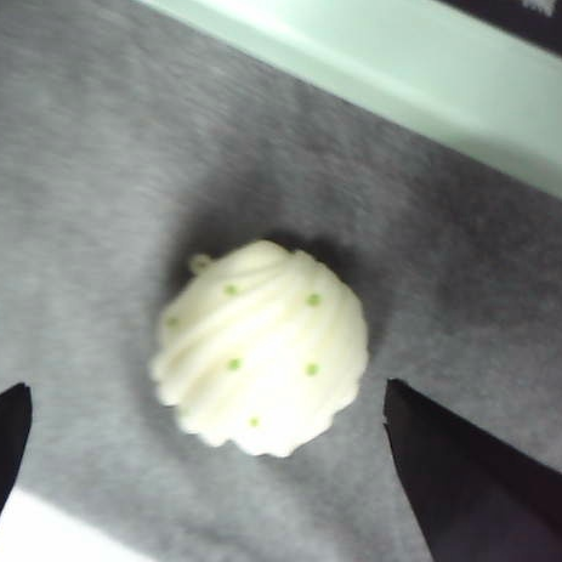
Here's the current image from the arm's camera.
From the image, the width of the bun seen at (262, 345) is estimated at 2 in.
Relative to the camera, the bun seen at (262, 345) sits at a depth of 5 in.
